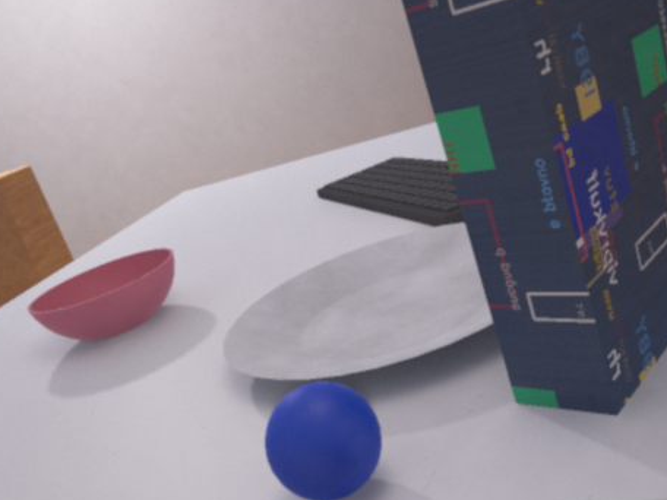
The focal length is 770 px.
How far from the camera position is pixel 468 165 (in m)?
0.353

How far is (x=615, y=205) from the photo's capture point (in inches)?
14.15

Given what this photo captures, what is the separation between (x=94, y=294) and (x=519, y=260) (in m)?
0.584

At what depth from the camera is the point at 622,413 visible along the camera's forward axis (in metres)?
0.358

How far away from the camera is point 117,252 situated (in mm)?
1162

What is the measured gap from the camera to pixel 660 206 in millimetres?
396

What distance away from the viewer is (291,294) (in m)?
0.640

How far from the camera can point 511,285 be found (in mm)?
366

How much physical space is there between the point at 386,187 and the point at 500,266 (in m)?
0.542

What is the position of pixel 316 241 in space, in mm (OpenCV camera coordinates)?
(-18, -9, 841)

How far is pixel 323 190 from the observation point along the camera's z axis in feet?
3.354

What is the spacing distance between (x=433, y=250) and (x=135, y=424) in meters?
0.276

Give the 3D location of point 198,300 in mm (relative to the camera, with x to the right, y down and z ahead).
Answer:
(-136, 51, 775)

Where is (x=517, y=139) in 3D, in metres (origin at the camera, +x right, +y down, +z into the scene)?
(0.079, -0.048, 0.331)

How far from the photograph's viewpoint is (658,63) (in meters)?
0.399

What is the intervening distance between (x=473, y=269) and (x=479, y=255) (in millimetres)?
224
